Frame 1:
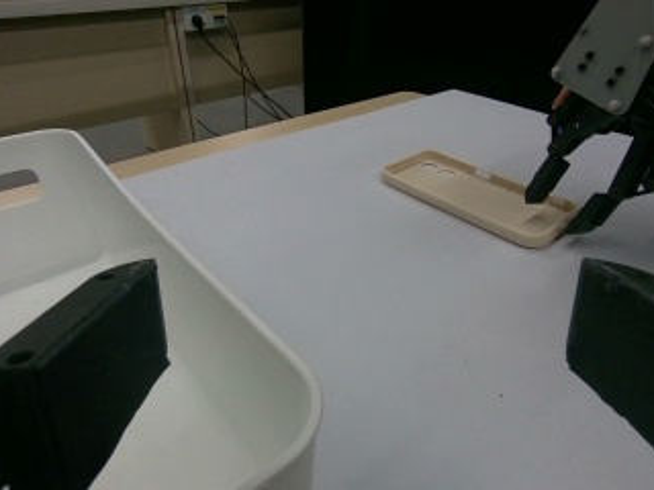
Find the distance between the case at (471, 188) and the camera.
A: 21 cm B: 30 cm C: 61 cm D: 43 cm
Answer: D
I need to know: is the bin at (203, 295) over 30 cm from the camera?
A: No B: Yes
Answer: A
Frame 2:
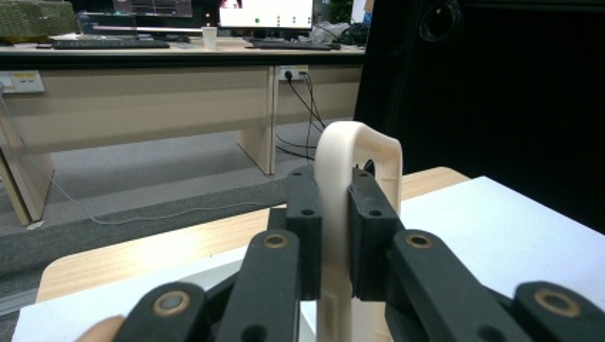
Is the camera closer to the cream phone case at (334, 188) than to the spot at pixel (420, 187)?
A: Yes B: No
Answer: A
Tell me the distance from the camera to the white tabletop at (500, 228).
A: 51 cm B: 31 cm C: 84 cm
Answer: A
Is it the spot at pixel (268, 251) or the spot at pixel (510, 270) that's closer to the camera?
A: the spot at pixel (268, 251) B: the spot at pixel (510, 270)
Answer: A
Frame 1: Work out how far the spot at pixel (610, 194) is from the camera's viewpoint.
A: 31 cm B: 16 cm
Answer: A
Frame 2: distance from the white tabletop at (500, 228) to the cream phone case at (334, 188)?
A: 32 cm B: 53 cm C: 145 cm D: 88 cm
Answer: B
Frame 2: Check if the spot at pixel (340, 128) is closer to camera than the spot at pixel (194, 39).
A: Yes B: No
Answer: A
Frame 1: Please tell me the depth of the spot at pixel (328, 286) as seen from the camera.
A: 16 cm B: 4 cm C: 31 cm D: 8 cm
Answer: C
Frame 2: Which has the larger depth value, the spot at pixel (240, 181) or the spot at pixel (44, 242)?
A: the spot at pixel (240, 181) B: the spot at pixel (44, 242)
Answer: A
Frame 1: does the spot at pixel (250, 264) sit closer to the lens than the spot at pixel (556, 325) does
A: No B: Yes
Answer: A
